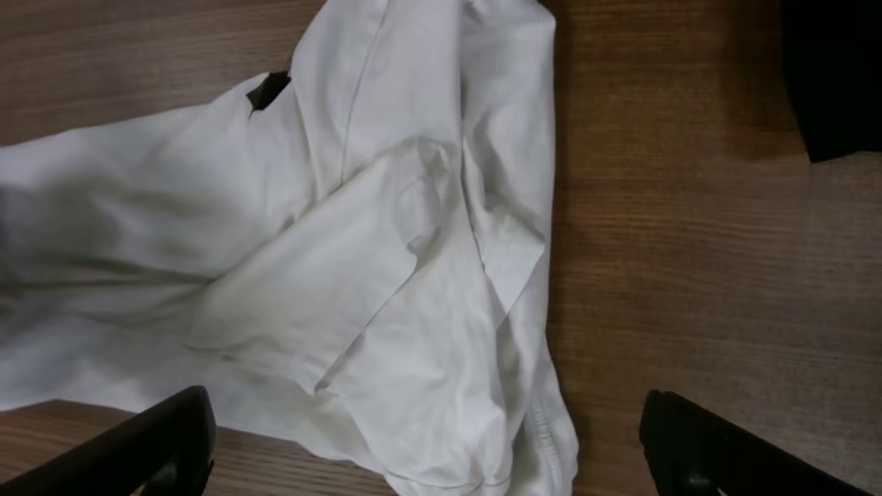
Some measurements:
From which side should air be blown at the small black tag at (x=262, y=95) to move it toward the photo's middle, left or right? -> left
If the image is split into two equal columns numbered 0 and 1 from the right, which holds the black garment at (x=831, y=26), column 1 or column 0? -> column 0
